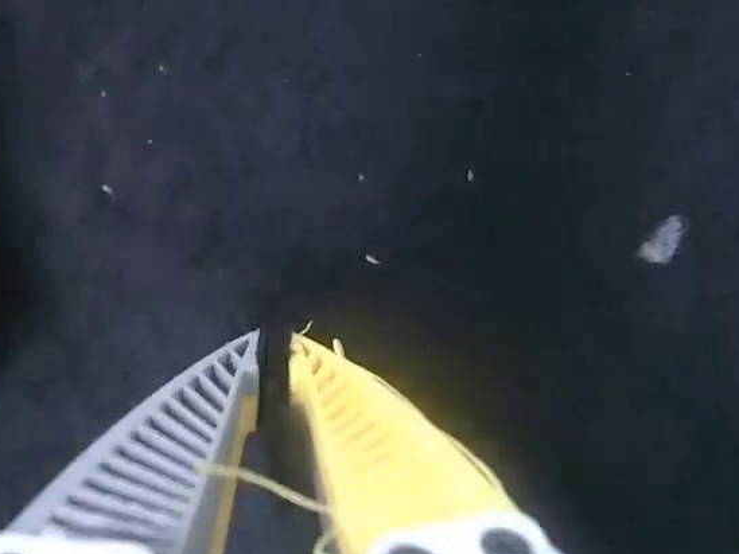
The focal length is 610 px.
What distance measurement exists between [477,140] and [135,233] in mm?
82

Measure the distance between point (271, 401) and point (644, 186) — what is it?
0.097 meters

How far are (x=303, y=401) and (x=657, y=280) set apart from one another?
0.086 metres

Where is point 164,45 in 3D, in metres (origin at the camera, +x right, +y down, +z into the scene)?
(-0.048, -0.055, 0.141)

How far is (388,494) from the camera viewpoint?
0.088m

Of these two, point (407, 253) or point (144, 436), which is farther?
point (407, 253)

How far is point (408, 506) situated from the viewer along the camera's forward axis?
0.085 metres

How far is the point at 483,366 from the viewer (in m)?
0.141

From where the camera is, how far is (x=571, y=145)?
0.144m

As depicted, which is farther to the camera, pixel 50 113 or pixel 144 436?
pixel 50 113

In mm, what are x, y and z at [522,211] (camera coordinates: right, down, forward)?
(35, -15, 143)

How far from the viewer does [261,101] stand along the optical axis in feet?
0.463

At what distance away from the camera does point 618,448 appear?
141mm

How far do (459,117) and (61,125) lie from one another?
9.3 cm

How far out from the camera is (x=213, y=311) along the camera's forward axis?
13.9cm

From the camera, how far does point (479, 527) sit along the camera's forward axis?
3.06 inches

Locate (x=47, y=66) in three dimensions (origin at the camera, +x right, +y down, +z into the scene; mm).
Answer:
(-76, -50, 139)

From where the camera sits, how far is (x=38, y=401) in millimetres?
136

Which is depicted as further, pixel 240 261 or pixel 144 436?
pixel 240 261

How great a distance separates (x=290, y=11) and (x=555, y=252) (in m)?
0.083

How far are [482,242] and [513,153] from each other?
2.2 cm
